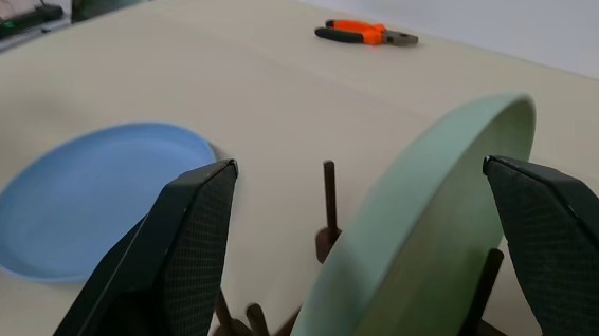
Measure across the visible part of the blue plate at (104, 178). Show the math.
Actual span ≈ 18.5 cm
Edges: (5, 270), (164, 123)
Span in pixels = √((164 − 5)² + (270 − 123)²) = 217 px
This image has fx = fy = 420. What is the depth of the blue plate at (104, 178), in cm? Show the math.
Depth = focal length × actual span / span in pixels = 420 × 18.5 / 217 = 35.8 cm
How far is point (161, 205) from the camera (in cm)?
7.4
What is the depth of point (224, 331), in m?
0.264
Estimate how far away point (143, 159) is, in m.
0.412
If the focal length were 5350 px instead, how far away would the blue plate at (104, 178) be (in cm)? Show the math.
Depth = focal length × actual span / span in pixels = 5350 × 18.5 / 217 = 456.1 cm
